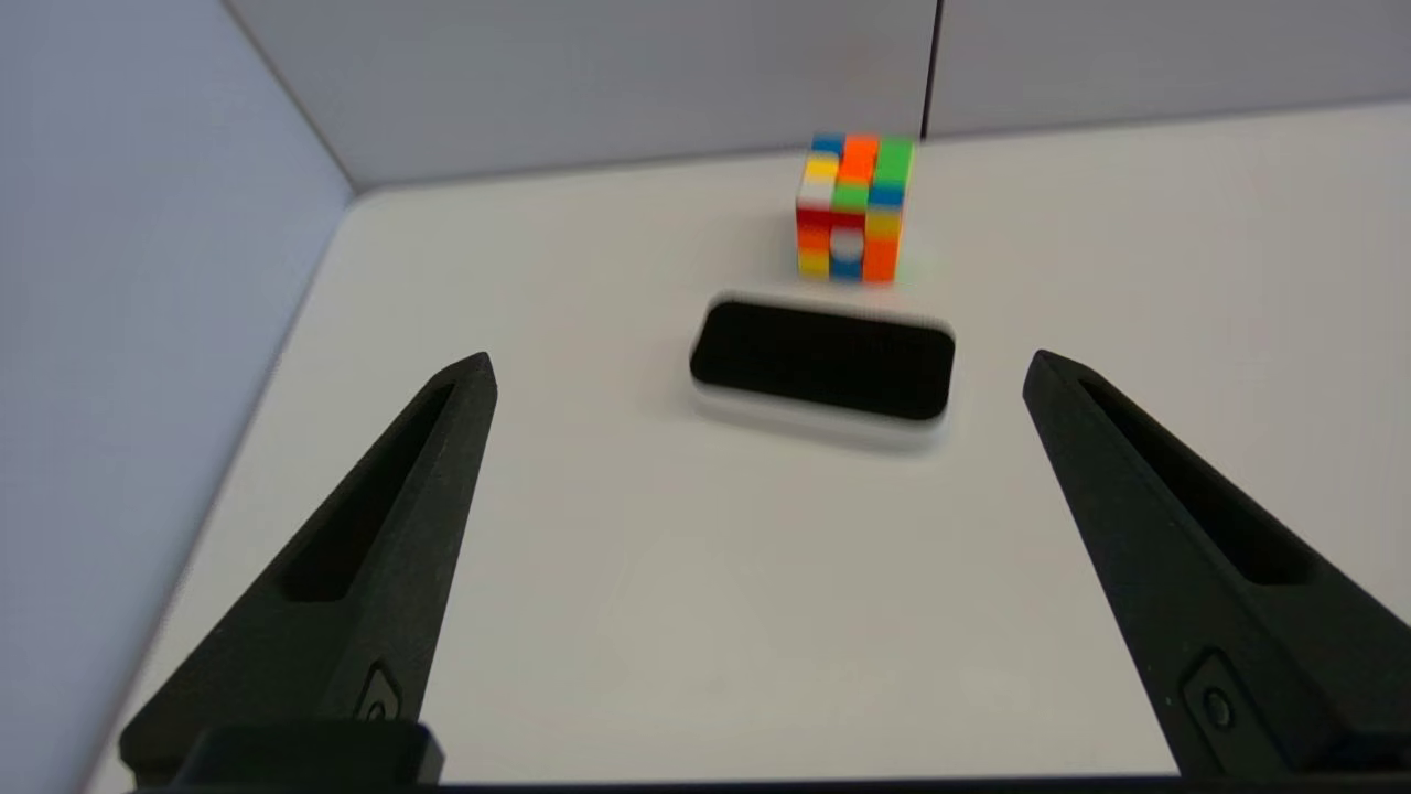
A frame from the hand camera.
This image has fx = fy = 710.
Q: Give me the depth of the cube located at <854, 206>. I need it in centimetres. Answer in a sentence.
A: Along the camera's viewing axis, the cube located at <854, 206> is 37.0 cm out.
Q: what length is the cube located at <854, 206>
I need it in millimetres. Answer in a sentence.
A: A ruler laid along the cube located at <854, 206> would read about 80 mm.
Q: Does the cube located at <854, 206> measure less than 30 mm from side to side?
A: No
